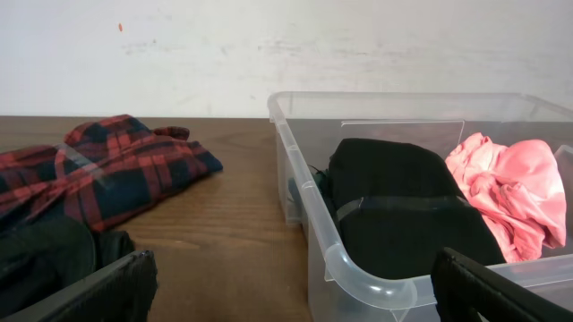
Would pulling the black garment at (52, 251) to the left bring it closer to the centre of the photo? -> no
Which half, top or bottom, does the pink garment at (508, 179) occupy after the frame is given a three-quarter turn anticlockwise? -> bottom
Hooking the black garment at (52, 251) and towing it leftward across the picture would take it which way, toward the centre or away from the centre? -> away from the centre
